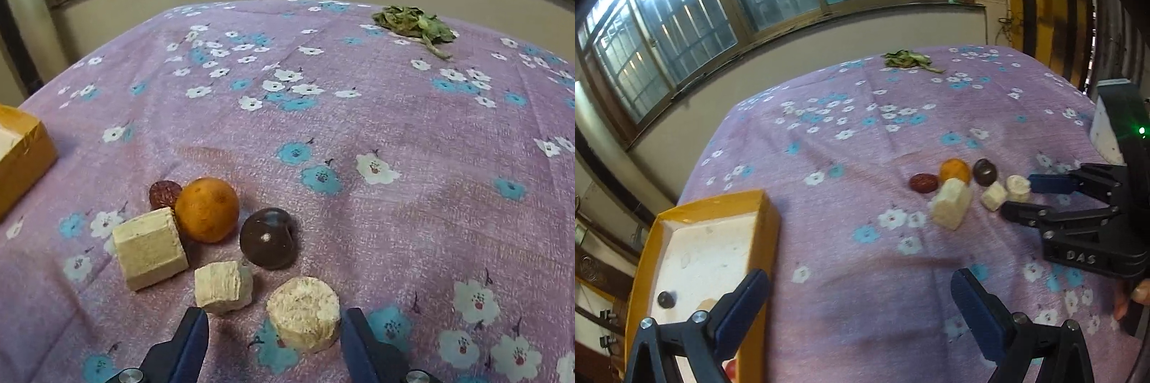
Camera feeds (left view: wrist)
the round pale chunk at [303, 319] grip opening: 0.028 m
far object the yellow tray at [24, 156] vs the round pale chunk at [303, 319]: the yellow tray
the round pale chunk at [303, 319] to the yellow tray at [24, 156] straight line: 0.257 m
